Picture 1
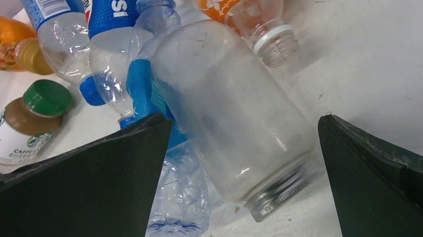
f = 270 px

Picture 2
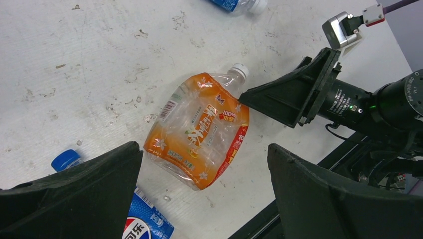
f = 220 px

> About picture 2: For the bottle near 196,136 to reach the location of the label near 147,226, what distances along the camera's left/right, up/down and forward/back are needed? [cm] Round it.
6 cm to the left, 11 cm down, 2 cm back
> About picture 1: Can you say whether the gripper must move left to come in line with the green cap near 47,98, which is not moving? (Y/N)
Y
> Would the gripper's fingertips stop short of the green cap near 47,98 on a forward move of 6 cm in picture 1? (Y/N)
Y
